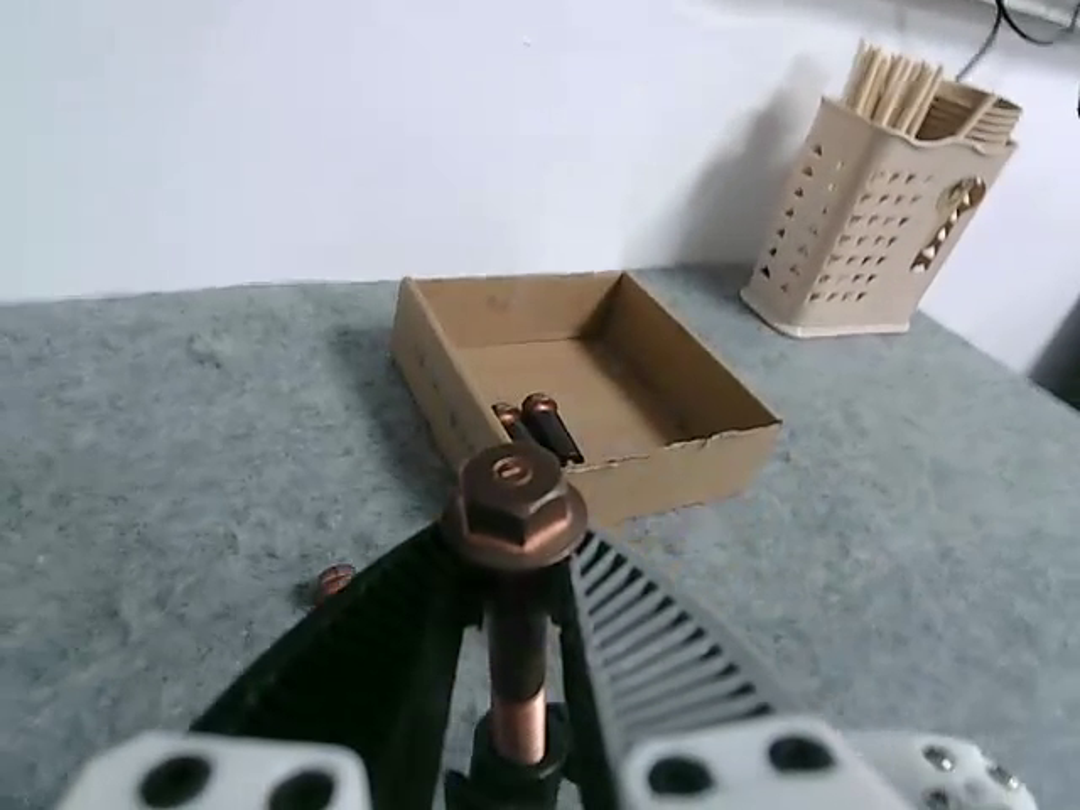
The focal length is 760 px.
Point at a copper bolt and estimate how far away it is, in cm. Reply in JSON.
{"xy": [515, 505], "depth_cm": 11.2}
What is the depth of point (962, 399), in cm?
59.4
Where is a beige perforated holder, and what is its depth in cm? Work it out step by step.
Pixel: (878, 213)
Endpoints: (825, 334), (912, 140)
Size in the image = √((912 - 825)² + (334 - 140)²) = 213 px
True size ≈ 16.1 cm
Distance from the camera = focal length × true size / size in the image = 760 × 16.1 / 213 = 57.4 cm
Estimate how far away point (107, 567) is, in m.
0.299
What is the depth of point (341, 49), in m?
0.430
